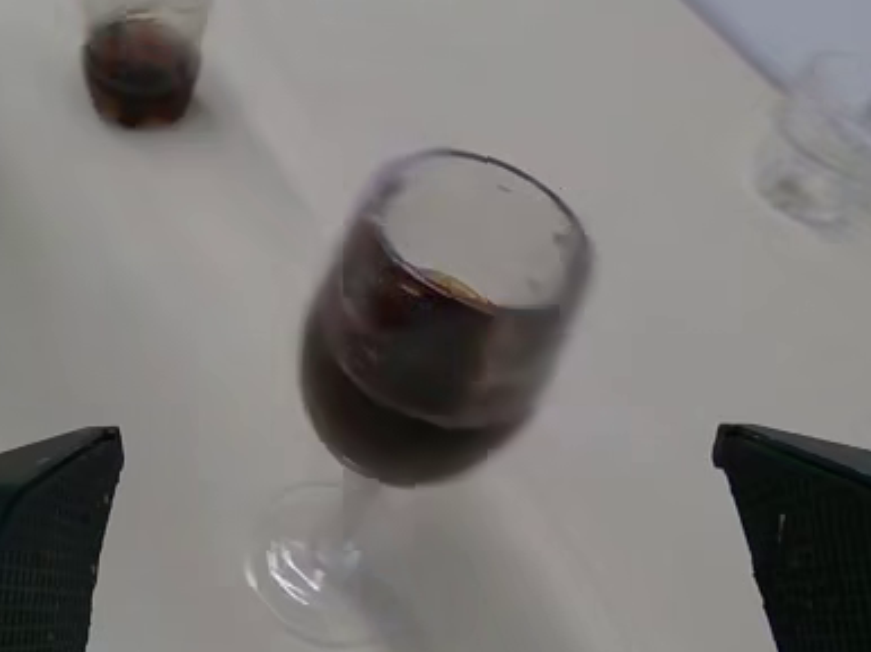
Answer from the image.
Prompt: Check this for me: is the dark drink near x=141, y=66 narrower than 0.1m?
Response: yes

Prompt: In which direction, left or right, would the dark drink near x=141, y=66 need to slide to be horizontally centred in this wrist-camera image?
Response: right

